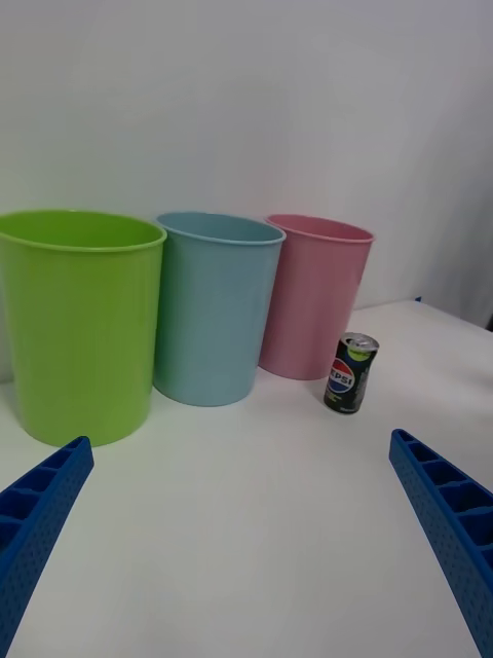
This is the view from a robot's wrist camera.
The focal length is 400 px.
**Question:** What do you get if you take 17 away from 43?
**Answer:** Taking 17 away from 43 leaves 26.

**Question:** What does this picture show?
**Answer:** It shows a robot gripper's view of three colourful bins and a small drink can on a white surface.

**Question:** What is the depth value of the surface at 423,502 in centimeters? Tell me briefly.
**Answer:** Somewhere near 11.9 cm.

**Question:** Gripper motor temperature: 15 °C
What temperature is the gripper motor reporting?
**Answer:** The gripper motor is reporting 15 °C.

**Question:** Is the pink bin at 313,294 or the light blue bin at 214,303 the nearer one? Tell me briefly.
**Answer:** the light blue bin

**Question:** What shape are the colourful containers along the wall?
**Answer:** They are round, tapering towards the base, with wide open tops.

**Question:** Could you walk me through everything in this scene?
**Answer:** Three open-topped bins in green, light blue and pink stand in a row on a white surface against a pale wall. A dark Pepsi can stands in front of the pink one. Two blue gripper fingers reach in from the left and right edges.

